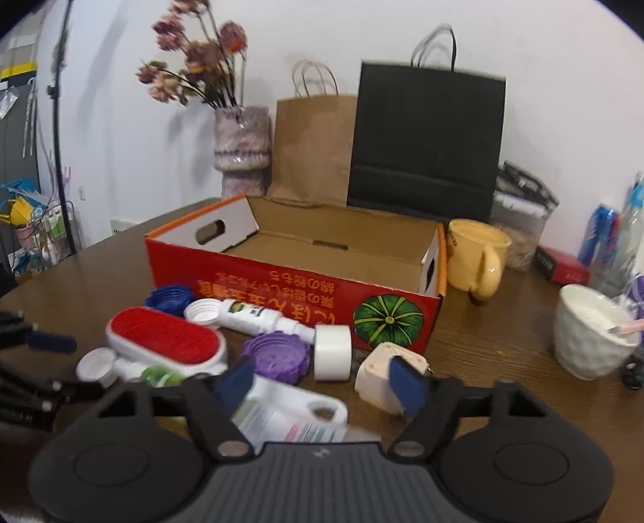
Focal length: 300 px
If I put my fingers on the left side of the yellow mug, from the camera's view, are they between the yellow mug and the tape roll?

yes

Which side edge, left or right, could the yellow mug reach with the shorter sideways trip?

right

